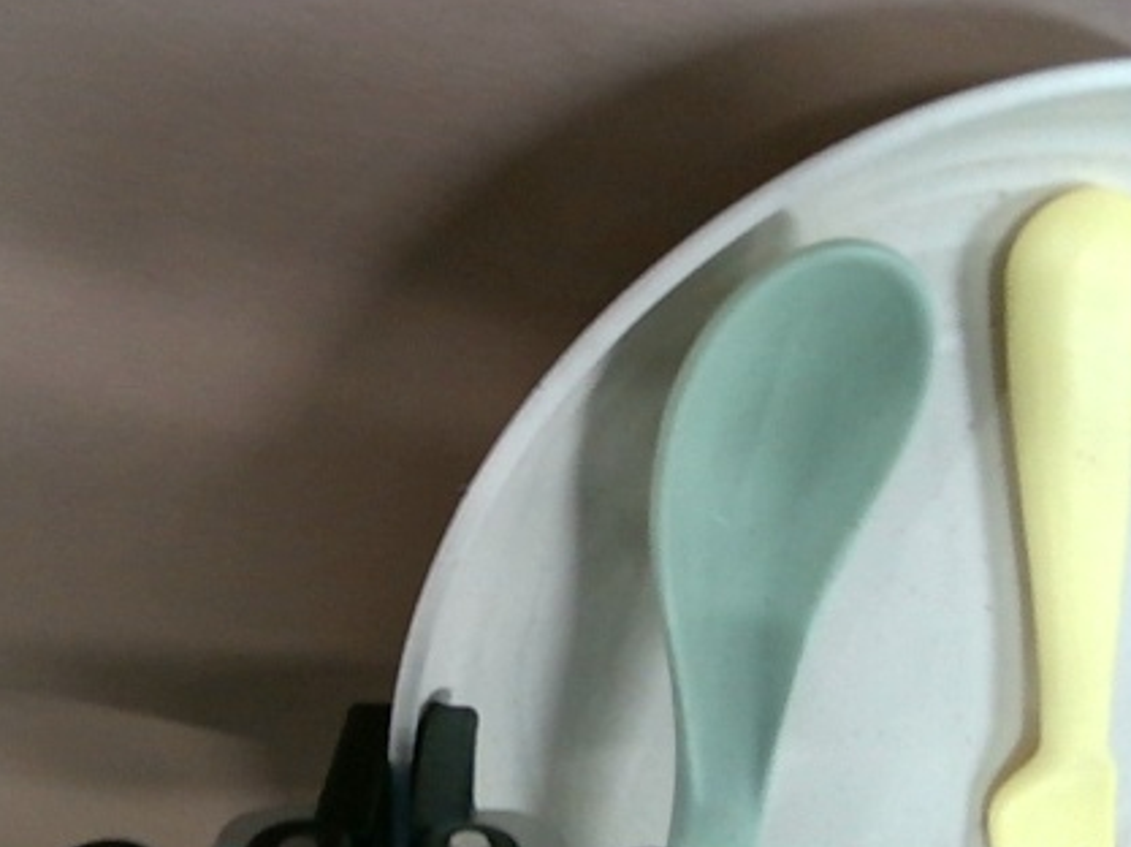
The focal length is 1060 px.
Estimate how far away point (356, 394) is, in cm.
15.1
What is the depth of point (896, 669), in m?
0.172
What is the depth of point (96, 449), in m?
0.146
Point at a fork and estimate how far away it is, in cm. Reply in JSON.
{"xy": [1078, 275], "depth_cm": 14.0}
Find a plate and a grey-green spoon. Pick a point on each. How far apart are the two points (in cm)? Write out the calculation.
Plate: pixel (535, 628), depth ≈ 15.3 cm
Grey-green spoon: pixel (801, 384), depth ≈ 13.8 cm
Offset across the image ≈ 4.9 cm
Depth offset = 15.3 - 13.8 = 1.5 cm
Straight-line distance = √(offset across the image² + depth offset²) = √(4.9² + 1.5²) = 5.1 cm
